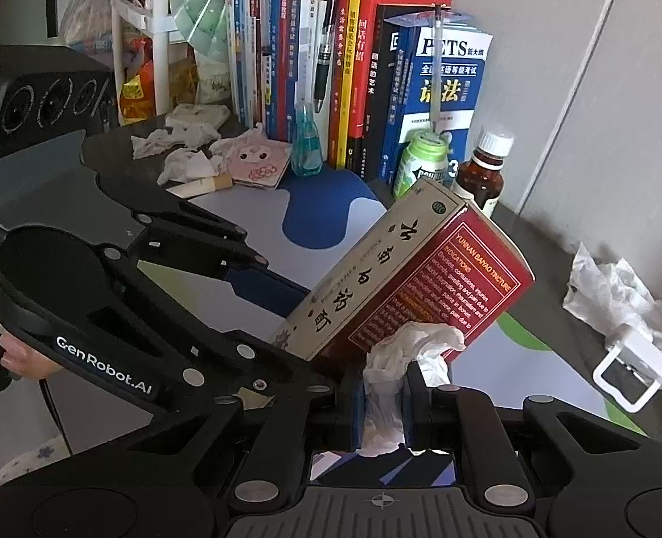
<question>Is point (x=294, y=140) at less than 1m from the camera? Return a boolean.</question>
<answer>True</answer>
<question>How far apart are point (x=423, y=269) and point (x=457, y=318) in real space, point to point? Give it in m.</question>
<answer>About 0.026m.</answer>
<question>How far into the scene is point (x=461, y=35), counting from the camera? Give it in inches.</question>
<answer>About 14.5in.</answer>
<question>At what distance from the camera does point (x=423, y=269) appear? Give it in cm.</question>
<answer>About 15.3cm.</answer>
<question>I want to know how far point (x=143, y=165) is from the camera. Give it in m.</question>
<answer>About 0.440m.</answer>
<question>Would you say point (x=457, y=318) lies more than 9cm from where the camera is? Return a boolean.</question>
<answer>True</answer>
